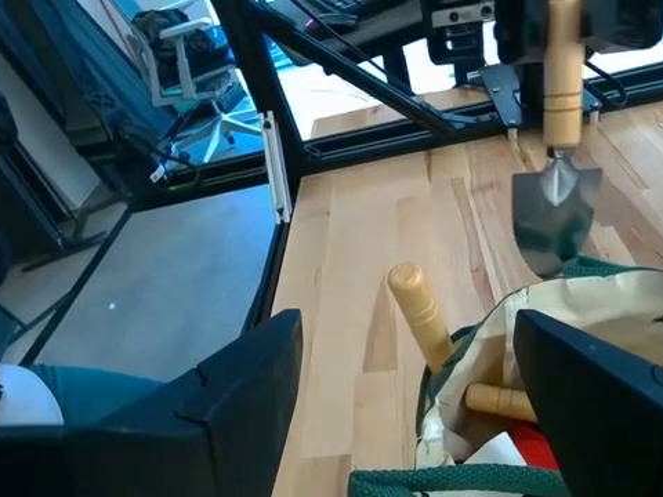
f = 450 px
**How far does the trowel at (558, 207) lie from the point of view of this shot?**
~9.0 in

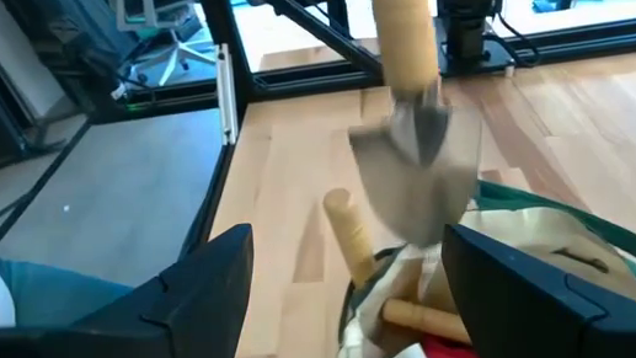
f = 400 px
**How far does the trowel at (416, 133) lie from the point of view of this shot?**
~5.1 in

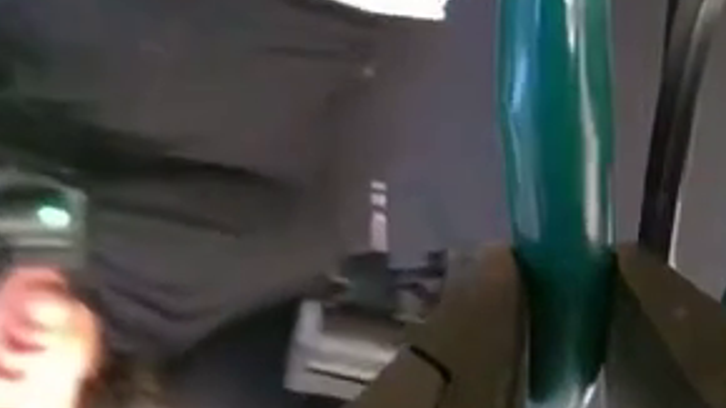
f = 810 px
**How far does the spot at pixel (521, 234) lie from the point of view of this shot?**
~3.7 in

